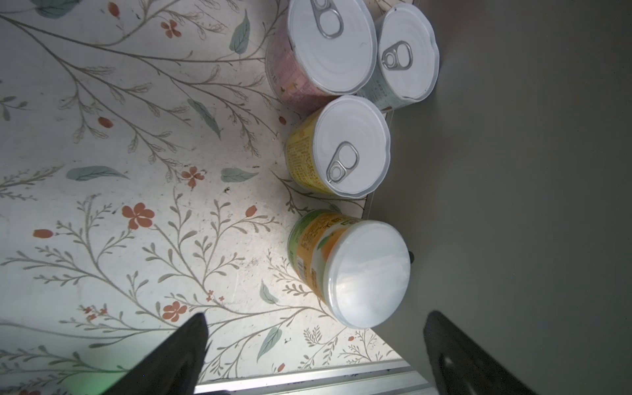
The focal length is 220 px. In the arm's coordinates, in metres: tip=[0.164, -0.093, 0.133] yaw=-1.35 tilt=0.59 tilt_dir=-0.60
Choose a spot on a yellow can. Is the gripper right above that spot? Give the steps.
Yellow can: pixel (339, 145)
Spot straight below the gripper: (254, 246)
Gap right in the image ≈ 0.054 m
Gap up in the image ≈ 0.082 m
Image right, in the arm's axes = (cos(yaw), sin(yaw)) = (cos(-1.35), sin(-1.35)) = (0.219, -0.976)
Image up, in the arm's axes = (-sin(yaw), cos(yaw)) = (0.976, 0.219)
Move = gap right · image right + gap up · image up = 0.054 · (0.219, -0.976) + 0.082 · (0.976, 0.219) = (0.092, -0.035) m
Goal = tip + move = (0.164, -0.093) + (0.092, -0.035) = (0.256, -0.128) m
Distance to move = √(0.092² + (-0.035)²) = 0.098 m
Lined up (within 0.02 m)? 0.098 ≥ 0.02, so no
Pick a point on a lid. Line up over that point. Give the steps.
Lid: pixel (336, 54)
Spot straight below the gripper: (254, 246)
Gap right in the image ≈ 0.052 m
Gap up in the image ≈ 0.145 m
Image right, in the arm's axes = (cos(yaw), sin(yaw)) = (cos(-1.35), sin(-1.35)) = (0.219, -0.976)
Image up, in the arm's axes = (-sin(yaw), cos(yaw)) = (0.976, 0.219)
Move = gap right · image right + gap up · image up = 0.052 · (0.219, -0.976) + 0.145 · (0.976, 0.219) = (0.153, -0.019) m
Goal = tip + move = (0.164, -0.093) + (0.153, -0.019) = (0.317, -0.112) m
Distance to move = √(0.153² + (-0.019)²) = 0.154 m
Lined up before moving (within 0.02 m)? 0.154 ≥ 0.02, so no
